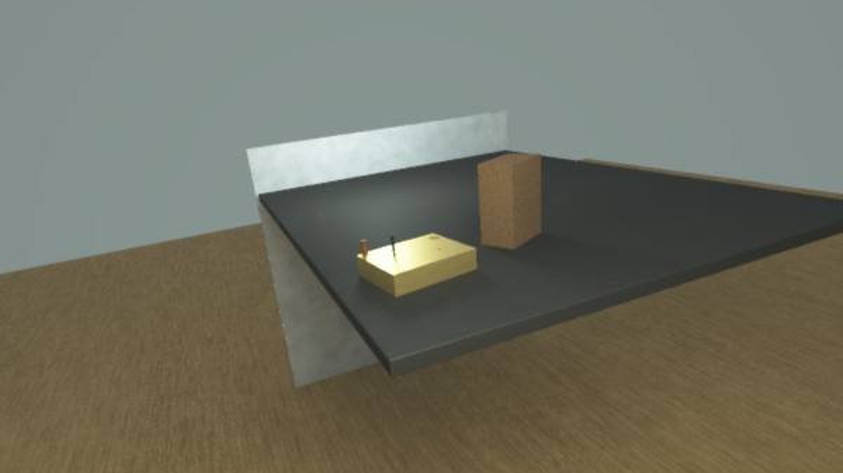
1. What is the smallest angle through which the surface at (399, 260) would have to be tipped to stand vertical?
88 degrees
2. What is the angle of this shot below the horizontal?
18 degrees
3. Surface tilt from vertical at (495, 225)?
0 degrees
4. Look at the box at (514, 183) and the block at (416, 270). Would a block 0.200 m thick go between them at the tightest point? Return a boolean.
False
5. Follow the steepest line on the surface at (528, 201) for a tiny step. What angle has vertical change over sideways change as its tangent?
90 degrees
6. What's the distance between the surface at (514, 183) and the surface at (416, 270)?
0.298 m
